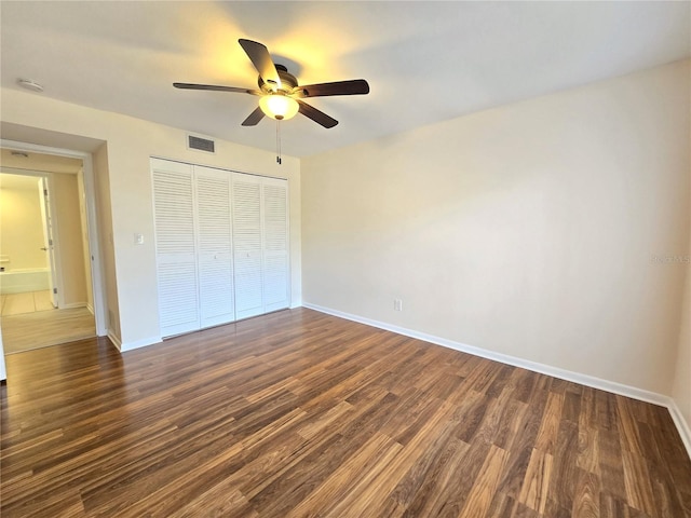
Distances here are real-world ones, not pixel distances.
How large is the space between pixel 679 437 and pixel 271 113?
3.44 m

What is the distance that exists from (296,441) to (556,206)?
272 centimetres

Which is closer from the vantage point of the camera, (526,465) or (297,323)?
(526,465)

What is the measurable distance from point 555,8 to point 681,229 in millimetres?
1743

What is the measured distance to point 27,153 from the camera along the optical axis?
353 centimetres

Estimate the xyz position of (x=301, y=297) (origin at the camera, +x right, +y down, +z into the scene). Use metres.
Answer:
(-0.75, 0.66, 4.86)

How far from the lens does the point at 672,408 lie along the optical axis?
2018 millimetres

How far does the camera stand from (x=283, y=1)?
145cm

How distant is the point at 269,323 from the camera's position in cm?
393

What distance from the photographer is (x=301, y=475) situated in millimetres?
1512

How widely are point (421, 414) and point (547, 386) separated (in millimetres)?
1214

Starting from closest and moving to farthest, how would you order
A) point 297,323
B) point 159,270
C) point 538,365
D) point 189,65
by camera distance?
1. point 189,65
2. point 538,365
3. point 159,270
4. point 297,323

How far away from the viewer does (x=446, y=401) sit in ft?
7.12

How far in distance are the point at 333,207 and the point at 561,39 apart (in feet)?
9.66

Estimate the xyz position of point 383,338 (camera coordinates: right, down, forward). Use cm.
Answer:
(46, 96, 342)

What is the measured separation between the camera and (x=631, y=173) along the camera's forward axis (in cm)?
212

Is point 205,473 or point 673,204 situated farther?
point 673,204

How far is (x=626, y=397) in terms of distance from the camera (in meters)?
2.21

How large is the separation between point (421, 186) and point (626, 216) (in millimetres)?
1750

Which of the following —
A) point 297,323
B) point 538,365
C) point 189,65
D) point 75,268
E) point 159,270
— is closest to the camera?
point 189,65

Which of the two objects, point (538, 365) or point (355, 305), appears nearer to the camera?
point (538, 365)

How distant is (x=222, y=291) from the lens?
3830 millimetres

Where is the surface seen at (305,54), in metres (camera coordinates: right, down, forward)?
(-0.27, -1.36, 1.88)
